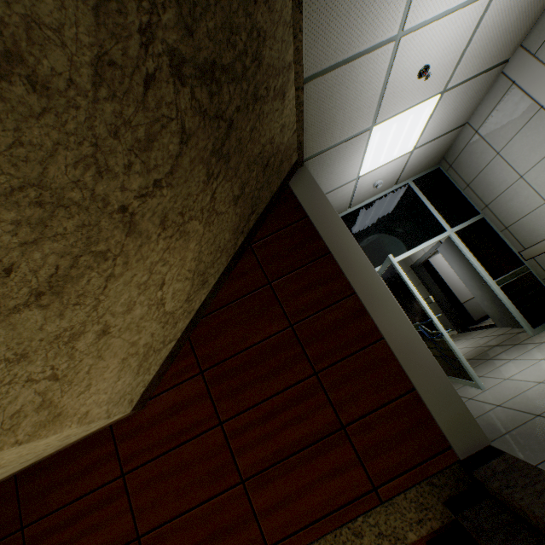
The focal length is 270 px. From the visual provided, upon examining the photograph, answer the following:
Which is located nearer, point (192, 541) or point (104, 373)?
point (104, 373)

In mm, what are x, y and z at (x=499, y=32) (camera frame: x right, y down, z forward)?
(2445, -2584, 2933)

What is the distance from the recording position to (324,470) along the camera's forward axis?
2.35 meters

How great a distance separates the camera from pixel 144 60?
1114mm

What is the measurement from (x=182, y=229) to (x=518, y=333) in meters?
5.84

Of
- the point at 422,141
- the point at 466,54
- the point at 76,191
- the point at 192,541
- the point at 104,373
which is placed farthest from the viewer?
the point at 422,141

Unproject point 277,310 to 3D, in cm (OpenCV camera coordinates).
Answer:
(5, 39, 281)

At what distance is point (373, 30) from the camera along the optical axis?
7.38 ft

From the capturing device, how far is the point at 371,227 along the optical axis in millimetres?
5074

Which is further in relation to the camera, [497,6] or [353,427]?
[497,6]

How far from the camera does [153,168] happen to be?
1408mm

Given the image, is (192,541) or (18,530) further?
(18,530)

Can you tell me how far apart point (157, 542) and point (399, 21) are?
4.87m

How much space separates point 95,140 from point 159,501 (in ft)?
9.50

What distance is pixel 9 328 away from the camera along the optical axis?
1.16 metres

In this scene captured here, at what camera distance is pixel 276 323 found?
2.77m

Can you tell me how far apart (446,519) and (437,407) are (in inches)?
31.7

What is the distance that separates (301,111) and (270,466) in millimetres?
3219

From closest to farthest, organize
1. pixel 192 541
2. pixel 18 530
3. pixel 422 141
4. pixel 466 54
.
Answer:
pixel 192 541 → pixel 18 530 → pixel 466 54 → pixel 422 141

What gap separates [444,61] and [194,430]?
4.58 metres

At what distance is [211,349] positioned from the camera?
2.77 meters

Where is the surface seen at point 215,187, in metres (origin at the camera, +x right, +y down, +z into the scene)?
(-0.41, -0.61, 1.97)

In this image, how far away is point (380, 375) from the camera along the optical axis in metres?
2.52
